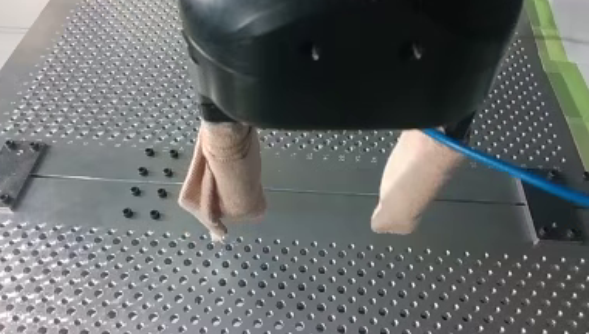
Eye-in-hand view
Given 120 cm, is the spot at (541, 121) nearer the camera than that?
(A) No
(B) Yes
B
Need the farther of the spot at (160, 302) and the spot at (144, 5) from the camera.
(A) the spot at (144, 5)
(B) the spot at (160, 302)
A
Distance between the spot at (529, 155) and the spot at (149, 303) please
(A) 11.6 cm
(B) 29.6 cm
(C) 47.3 cm
(D) 18.6 cm
C
i need the depth for the spot at (64, 323)
(A) 24.1 cm
(B) 44.5 cm
B
Is the spot at (529, 155) nearer than 25 cm to the camera or not?
(A) No
(B) Yes
A
